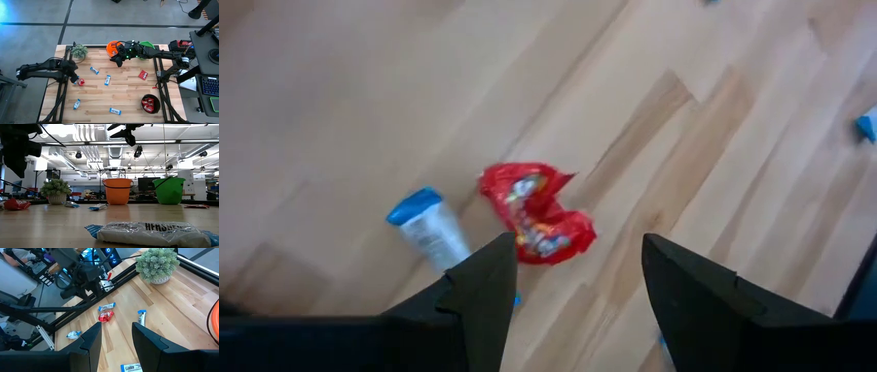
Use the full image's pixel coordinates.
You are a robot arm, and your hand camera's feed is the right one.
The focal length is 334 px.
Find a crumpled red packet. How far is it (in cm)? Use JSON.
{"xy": [539, 213], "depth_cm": 20.3}
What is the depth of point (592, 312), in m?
0.243
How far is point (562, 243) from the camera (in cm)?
20.2
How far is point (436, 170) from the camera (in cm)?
19.7
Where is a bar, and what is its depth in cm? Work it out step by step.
Pixel: (430, 224)
Opposite edges: (416, 246), (451, 212)
Size in pixels = √((451 - 416)² + (246 - 212)²) = 49 px
Real size ≈ 2.7 cm
Distance = focal length × real size / size in pixels = 334 × 2.7 / 49 = 18.4 cm
